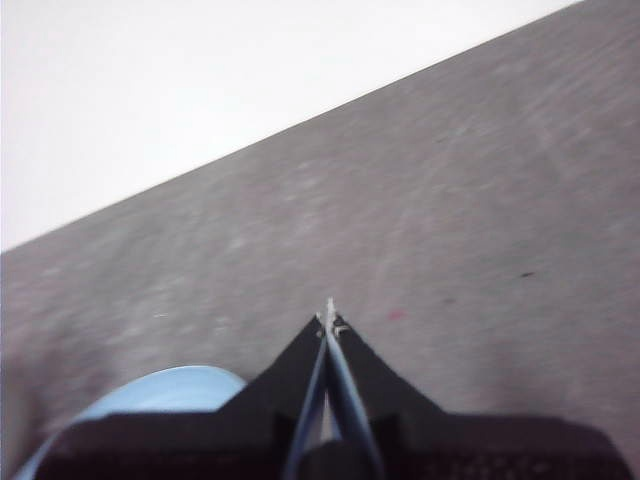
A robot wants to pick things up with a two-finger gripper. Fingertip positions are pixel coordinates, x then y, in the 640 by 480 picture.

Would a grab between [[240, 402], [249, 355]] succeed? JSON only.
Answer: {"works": false, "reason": "slips"}

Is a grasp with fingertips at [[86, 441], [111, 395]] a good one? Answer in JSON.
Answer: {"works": false, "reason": "off_balance"}

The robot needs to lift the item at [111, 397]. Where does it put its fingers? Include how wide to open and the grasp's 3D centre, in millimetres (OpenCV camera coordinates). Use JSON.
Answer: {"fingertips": [[197, 428], [218, 359]], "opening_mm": 57, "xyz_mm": [-84, 107, 317]}

